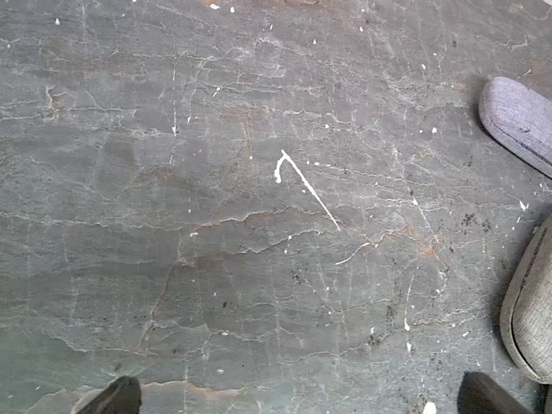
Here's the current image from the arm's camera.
**To find the grey fabric case at [530, 125] in a copy of this photo rotated 180 degrees, should you look on the left or right?
A: left
B: right**
A

**If I poke the grey fabric case at [530, 125] on its right side, will it slide toward the centre of the photo?
A: no
B: yes**
B

